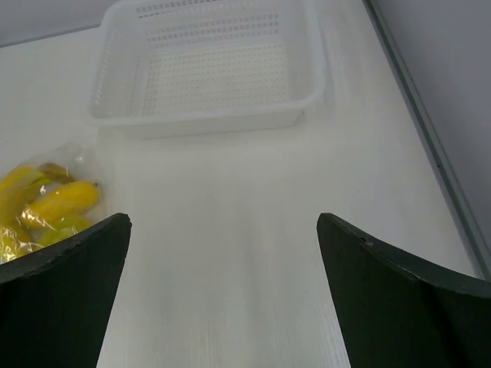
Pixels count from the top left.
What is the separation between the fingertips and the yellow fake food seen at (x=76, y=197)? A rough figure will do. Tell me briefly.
Something like 40 cm.
